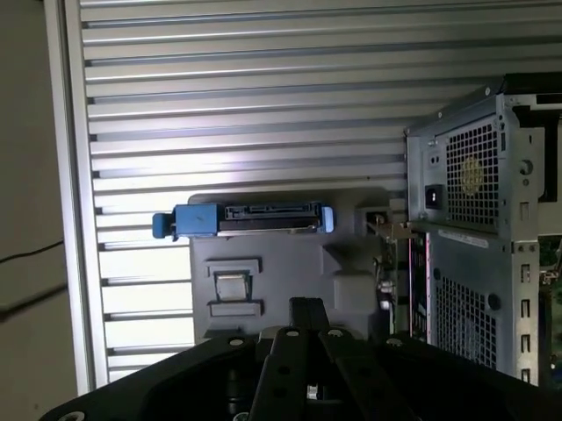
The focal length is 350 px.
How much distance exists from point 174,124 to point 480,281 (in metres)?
0.321

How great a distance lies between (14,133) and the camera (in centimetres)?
118.4

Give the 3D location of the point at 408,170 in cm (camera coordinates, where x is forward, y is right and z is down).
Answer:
(37.0, 13.6, -4.7)

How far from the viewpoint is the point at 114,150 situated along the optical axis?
37.3 centimetres

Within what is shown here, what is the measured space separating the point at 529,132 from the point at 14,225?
4.830ft

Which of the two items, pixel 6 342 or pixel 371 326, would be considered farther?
pixel 6 342

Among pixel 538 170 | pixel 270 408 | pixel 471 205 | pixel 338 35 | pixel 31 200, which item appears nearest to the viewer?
pixel 270 408

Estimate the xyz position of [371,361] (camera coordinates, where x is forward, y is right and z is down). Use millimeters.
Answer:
(94, 25, 40)

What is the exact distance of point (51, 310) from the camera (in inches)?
47.90

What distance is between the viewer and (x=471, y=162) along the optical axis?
274 millimetres

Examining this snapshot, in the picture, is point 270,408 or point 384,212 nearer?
point 270,408

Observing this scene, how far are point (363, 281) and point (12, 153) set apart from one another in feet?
4.575

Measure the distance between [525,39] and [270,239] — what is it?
34.8 centimetres

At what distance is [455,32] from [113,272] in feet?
1.485

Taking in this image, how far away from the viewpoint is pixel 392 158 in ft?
1.232

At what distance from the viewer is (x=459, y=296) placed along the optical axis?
277 mm

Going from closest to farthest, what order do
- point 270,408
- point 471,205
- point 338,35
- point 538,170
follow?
point 270,408 → point 538,170 → point 471,205 → point 338,35

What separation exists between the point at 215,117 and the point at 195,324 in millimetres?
226

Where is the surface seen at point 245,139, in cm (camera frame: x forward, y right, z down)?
(37.3, -3.9, -8.0)

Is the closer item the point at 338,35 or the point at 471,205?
the point at 471,205

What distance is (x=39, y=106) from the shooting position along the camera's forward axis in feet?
3.874

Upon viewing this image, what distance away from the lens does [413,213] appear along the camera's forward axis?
0.370 m

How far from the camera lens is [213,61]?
0.369m
